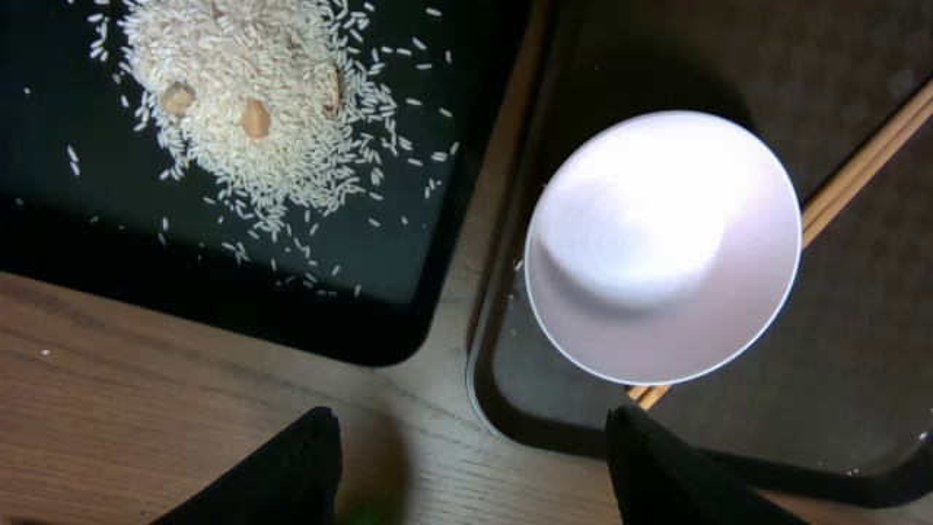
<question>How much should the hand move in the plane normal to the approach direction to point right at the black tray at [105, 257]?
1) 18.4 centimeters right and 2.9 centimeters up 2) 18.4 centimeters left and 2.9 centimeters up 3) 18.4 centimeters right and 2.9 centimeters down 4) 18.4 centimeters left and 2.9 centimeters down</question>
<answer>4)</answer>
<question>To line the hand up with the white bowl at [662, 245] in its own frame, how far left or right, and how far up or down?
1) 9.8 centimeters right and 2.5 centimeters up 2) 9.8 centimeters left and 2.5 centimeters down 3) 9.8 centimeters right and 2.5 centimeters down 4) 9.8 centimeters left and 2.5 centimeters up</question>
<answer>3)</answer>
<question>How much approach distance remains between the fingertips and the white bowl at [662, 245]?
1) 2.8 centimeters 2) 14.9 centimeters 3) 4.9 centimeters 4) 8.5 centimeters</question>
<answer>2)</answer>
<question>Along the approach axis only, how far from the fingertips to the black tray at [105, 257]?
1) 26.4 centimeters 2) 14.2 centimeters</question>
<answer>2)</answer>
